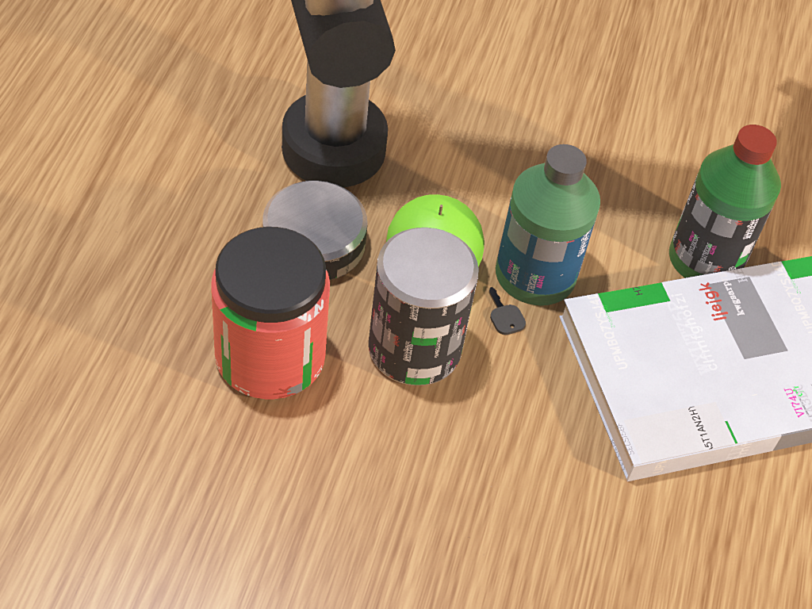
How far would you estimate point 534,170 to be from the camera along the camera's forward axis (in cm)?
102.5

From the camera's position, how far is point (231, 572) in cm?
93.0

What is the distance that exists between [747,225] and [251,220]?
15.89 inches

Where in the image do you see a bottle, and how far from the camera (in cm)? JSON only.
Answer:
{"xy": [727, 205], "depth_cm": 103.9}

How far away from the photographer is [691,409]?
1.015m

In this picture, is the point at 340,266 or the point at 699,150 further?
the point at 699,150

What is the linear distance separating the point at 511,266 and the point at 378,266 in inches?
5.83

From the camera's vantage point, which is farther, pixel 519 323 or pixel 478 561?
pixel 519 323

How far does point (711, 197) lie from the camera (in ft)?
3.426

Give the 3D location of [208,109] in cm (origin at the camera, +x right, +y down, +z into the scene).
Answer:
(-17.6, -17.3, 118.9)

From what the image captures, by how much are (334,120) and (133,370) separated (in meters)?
0.265

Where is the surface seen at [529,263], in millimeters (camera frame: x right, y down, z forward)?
(97, -32, 1052)

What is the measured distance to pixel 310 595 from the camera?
925 mm

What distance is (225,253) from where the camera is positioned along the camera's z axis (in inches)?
37.46

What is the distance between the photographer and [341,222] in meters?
1.080

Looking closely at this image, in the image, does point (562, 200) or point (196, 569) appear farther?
point (562, 200)

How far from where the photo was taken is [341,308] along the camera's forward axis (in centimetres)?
107.2

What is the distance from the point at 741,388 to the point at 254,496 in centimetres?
38.2
